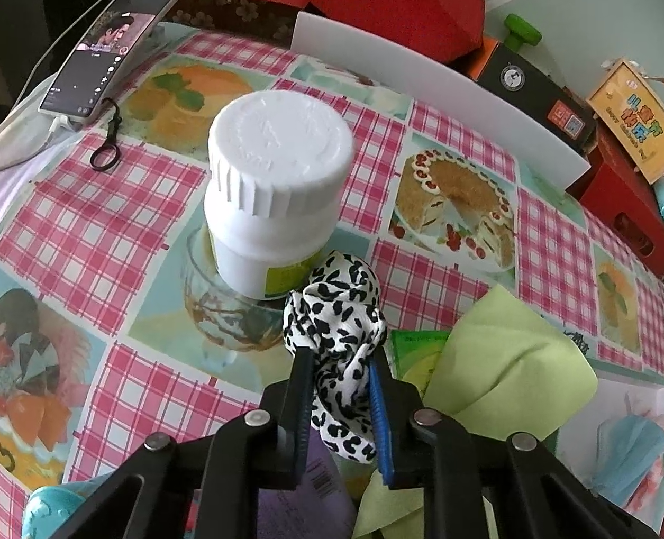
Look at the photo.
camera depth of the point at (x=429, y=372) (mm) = 159
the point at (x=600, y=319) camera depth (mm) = 245
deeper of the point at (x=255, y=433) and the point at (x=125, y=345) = point at (x=125, y=345)
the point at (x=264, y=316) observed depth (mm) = 177
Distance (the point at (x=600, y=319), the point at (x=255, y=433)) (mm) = 341
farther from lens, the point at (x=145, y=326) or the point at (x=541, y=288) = point at (x=541, y=288)
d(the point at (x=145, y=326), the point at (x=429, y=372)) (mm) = 155
